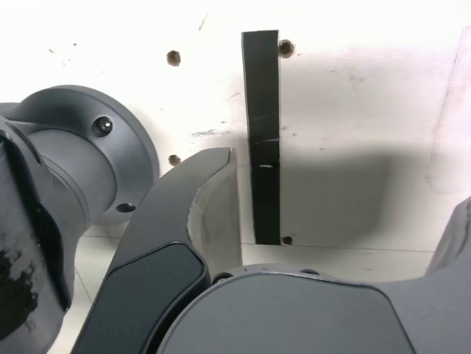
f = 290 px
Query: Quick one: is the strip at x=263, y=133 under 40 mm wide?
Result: Yep.
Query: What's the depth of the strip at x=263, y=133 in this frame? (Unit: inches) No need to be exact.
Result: It's about 7 in away.
